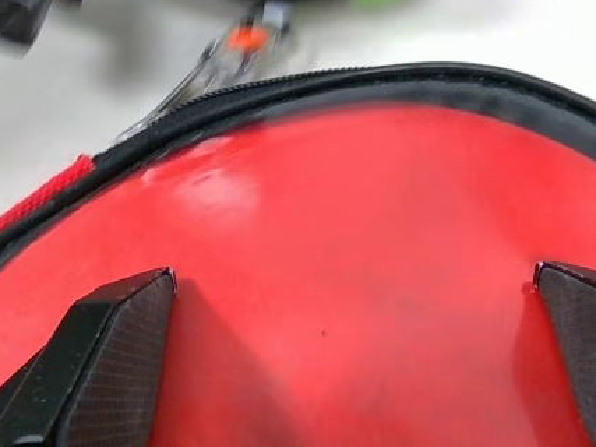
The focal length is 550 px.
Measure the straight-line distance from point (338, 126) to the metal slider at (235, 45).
6.2 cm
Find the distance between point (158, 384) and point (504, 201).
7.7 cm
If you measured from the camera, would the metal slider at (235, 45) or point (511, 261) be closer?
point (511, 261)
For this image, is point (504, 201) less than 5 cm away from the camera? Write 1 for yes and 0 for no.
0
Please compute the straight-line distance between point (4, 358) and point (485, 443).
8.4 cm
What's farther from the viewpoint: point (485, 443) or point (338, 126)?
point (338, 126)
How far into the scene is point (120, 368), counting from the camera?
7.4 cm
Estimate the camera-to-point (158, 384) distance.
9.3 cm
